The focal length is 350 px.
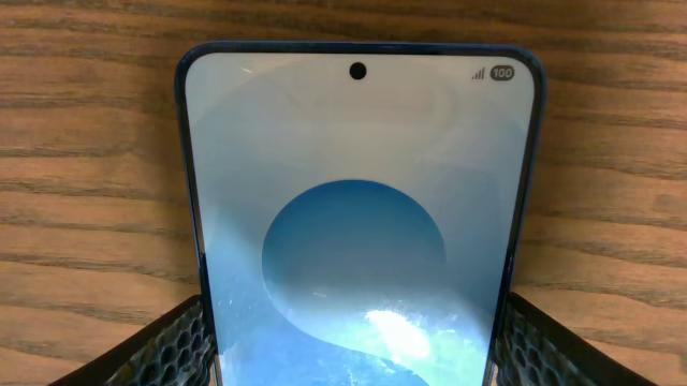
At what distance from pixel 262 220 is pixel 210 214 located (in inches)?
0.46

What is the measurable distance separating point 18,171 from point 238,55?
66 millimetres

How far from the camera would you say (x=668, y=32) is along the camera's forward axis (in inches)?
2.89

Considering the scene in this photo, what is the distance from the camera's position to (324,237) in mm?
80

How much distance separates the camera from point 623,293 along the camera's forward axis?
0.308 ft

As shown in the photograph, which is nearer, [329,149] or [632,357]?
[329,149]

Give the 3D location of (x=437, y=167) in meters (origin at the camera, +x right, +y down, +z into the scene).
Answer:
(0.019, -0.005, 0.074)

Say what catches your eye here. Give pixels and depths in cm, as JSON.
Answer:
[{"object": "phone", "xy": [354, 193], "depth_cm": 7.6}]

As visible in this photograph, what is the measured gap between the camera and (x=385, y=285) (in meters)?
0.084

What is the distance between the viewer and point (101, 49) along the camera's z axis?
7.6cm

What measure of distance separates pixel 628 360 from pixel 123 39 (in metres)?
0.157

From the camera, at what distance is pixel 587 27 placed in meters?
0.074

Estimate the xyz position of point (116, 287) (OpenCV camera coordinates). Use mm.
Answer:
(-64, 26, 96)

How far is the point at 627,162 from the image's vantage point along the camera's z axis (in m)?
0.082

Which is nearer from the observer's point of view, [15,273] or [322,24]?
[322,24]

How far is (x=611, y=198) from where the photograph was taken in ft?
0.280
